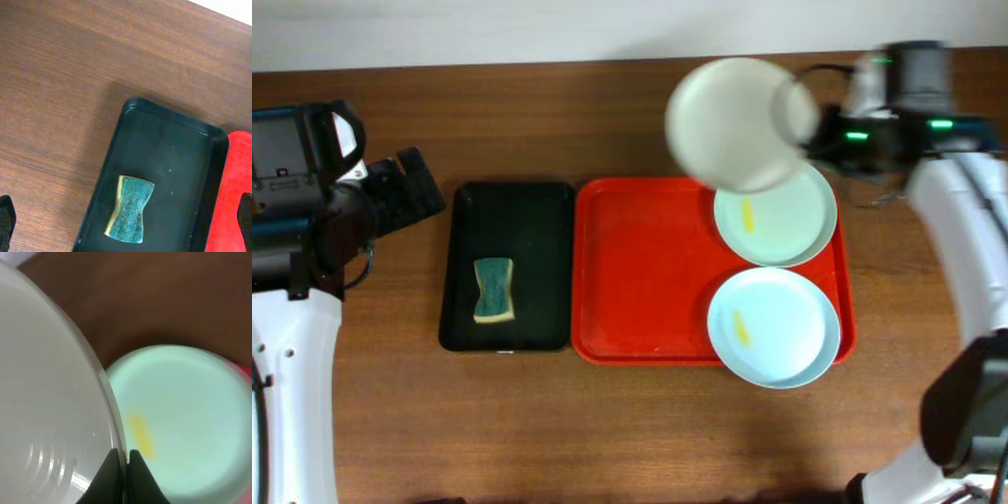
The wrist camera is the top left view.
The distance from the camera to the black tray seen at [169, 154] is 39.7 centimeters.
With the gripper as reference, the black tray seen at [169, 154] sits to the right.
